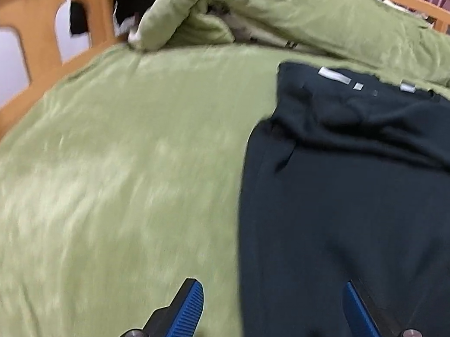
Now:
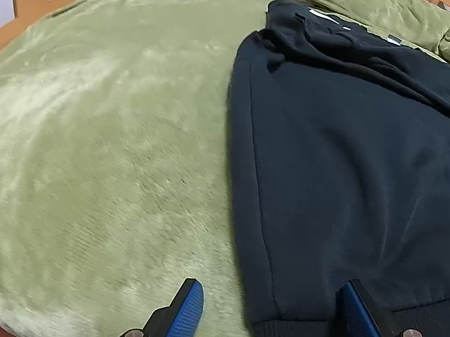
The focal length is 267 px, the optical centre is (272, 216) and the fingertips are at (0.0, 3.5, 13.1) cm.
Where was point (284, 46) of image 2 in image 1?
[293, 133]
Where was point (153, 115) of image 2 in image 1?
[169, 237]
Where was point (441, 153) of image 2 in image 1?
[449, 237]
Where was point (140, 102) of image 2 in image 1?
[157, 218]
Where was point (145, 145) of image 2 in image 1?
[163, 276]
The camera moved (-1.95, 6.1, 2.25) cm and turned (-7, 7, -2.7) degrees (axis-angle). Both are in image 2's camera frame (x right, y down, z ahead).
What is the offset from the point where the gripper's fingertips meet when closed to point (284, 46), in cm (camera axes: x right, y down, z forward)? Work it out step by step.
Same point in image 1: (293, 133)
Lens distortion: too large to triangulate
Estimated depth ≈ 24.7 cm
Right of the camera ≈ 1.3 cm
Down from the camera ≈ -18.5 cm
Offset = (right, down, depth) - fingertips = (1.3, -18.5, 24.7) - (0.0, 3.5, 13.1) = (1.3, -22.0, 11.6) cm
Between the fingers? no
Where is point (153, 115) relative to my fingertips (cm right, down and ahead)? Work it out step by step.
Same point in image 1: (169, 237)
Lens distortion: too large to triangulate
Estimated depth ≈ 16.5 cm
Right of the camera ≈ -8.4 cm
Down from the camera ≈ -7.1 cm
Offset = (right, down, depth) - fingertips = (-8.4, -7.1, 16.5) - (0.0, 3.5, 13.1) = (-8.4, -10.6, 3.4) cm
Between the fingers? no
